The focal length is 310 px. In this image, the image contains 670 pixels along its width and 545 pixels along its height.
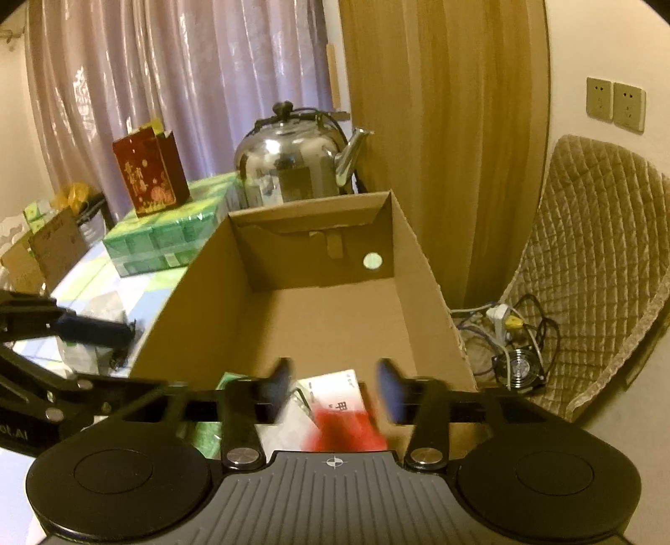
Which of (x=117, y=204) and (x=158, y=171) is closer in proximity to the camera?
(x=158, y=171)

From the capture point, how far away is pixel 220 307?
1.122 ft

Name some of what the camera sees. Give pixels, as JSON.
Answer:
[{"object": "cardboard box", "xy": [423, 267]}]

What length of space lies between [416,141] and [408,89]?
12.1 cm

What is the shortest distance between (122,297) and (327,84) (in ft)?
4.068

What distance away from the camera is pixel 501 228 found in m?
0.758

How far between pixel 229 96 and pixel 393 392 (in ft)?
5.178

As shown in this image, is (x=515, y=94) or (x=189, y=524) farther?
(x=515, y=94)

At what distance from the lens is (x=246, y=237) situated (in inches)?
15.74

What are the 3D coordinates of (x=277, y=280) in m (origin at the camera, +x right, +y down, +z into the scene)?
(-0.078, -0.014, 0.442)

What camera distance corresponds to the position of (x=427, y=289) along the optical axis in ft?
0.777

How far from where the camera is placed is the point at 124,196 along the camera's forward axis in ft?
4.670

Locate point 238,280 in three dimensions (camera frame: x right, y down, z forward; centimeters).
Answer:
(-12.4, -1.3, 40.4)

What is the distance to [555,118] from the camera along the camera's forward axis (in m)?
0.543

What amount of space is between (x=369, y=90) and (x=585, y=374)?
2.375 ft

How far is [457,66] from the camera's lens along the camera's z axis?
511 millimetres

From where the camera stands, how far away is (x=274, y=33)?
105.0cm

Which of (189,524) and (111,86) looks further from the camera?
(111,86)
